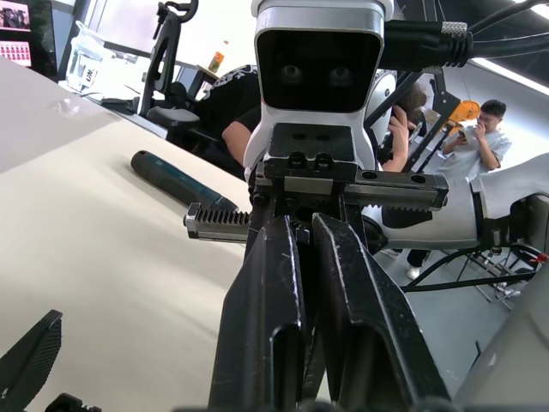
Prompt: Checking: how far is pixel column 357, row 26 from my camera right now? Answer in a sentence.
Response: The distance from the camera to pixel column 357, row 26 is 107 mm.

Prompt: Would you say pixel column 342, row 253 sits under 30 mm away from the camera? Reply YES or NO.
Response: NO.

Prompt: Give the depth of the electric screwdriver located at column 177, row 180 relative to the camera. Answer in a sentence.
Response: The electric screwdriver located at column 177, row 180 sits 482 mm from the camera.

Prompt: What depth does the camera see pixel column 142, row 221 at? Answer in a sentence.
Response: Pixel column 142, row 221 lies at roughly 400 mm from the camera.

